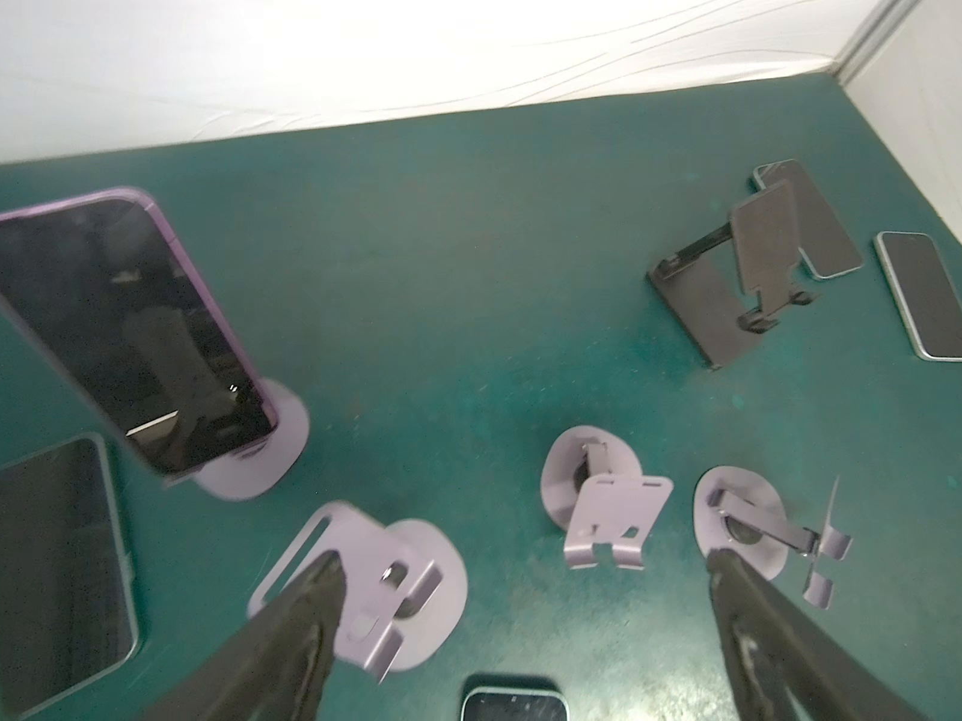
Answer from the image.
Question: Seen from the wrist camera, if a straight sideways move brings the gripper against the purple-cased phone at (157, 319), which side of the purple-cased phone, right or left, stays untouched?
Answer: left

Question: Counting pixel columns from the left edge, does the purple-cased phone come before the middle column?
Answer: yes

